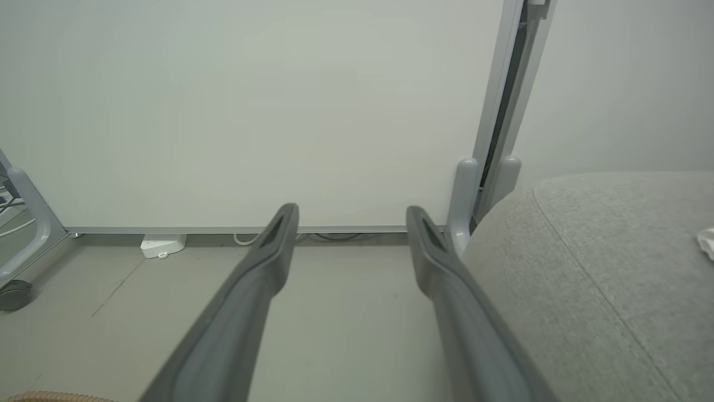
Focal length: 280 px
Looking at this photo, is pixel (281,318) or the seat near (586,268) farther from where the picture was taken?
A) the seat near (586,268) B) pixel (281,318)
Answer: B) pixel (281,318)
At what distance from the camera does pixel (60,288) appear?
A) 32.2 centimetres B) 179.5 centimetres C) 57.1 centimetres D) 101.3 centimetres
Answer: C) 57.1 centimetres
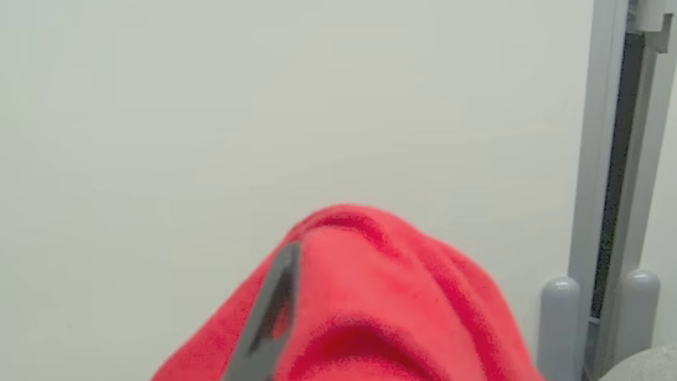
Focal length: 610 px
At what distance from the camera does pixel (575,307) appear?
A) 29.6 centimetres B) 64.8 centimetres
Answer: B) 64.8 centimetres
